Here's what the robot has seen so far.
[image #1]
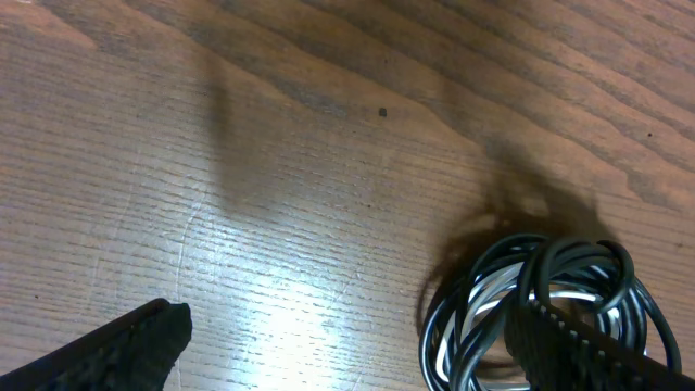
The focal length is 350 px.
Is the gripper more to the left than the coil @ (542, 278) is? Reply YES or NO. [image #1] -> YES.
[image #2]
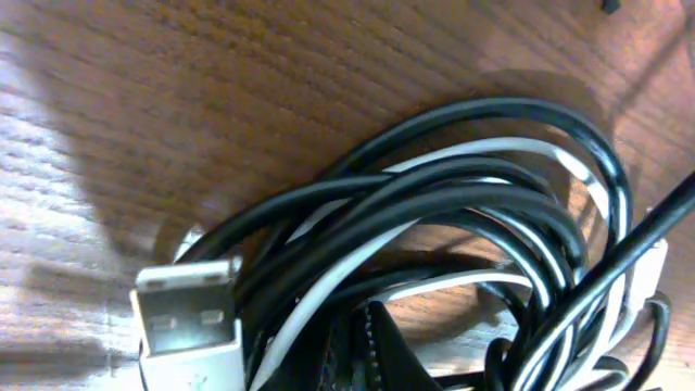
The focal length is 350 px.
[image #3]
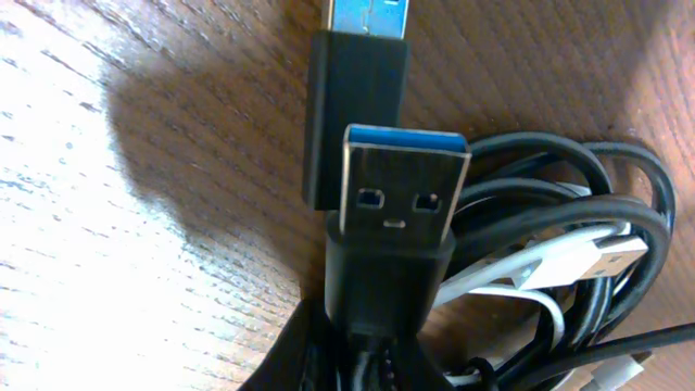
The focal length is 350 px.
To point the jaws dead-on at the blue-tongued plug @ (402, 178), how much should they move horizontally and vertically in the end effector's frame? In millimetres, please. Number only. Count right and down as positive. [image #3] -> +9, -52
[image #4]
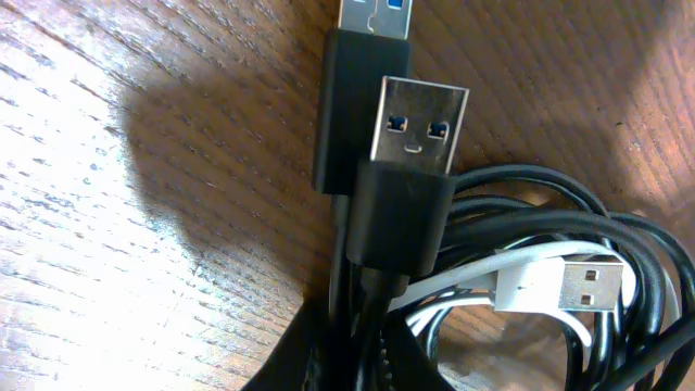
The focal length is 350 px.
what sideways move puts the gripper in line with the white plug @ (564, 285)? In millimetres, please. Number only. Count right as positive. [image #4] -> +41
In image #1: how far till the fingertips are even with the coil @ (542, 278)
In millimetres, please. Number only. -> 35
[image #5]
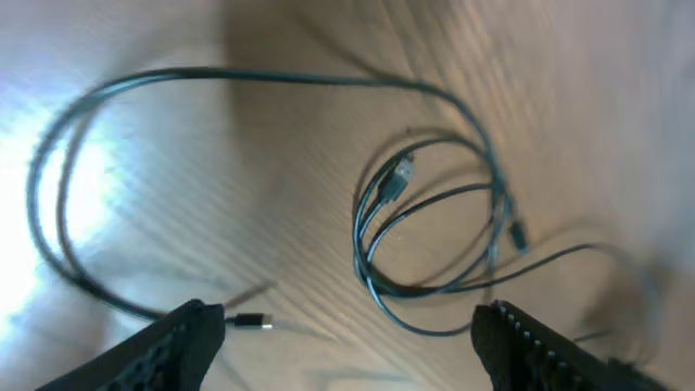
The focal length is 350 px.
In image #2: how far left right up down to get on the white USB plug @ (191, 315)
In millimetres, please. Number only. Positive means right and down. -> -22, -34
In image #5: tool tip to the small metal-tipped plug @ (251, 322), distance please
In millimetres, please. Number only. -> 180
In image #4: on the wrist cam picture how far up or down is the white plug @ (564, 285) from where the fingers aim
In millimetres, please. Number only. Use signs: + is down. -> -28
